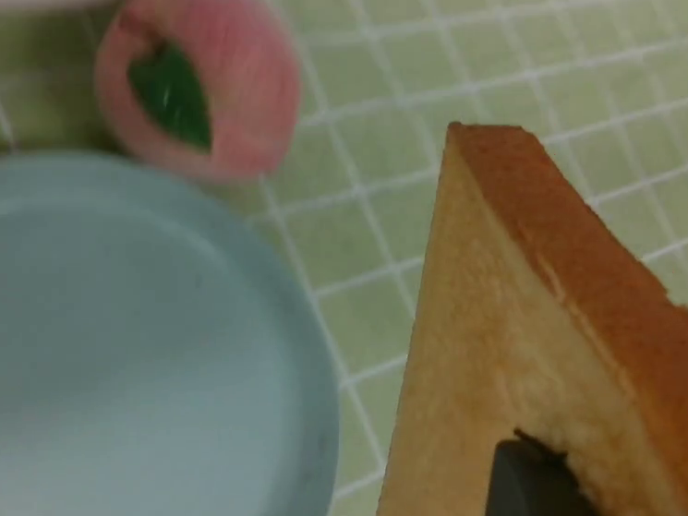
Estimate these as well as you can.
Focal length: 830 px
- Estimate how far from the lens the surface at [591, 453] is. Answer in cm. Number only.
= 9.4
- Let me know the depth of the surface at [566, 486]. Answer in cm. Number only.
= 10.4
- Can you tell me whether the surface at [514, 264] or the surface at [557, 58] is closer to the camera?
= surface at [514, 264]
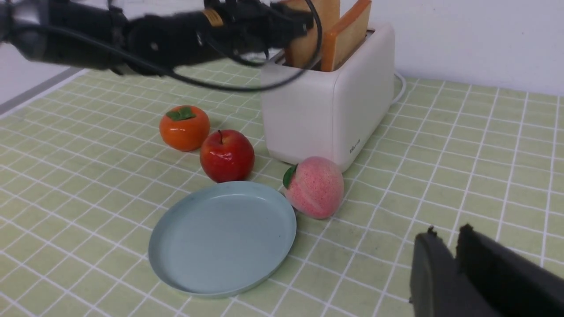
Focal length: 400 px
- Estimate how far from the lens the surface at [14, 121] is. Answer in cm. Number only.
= 88.4
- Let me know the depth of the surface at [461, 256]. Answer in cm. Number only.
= 10.1
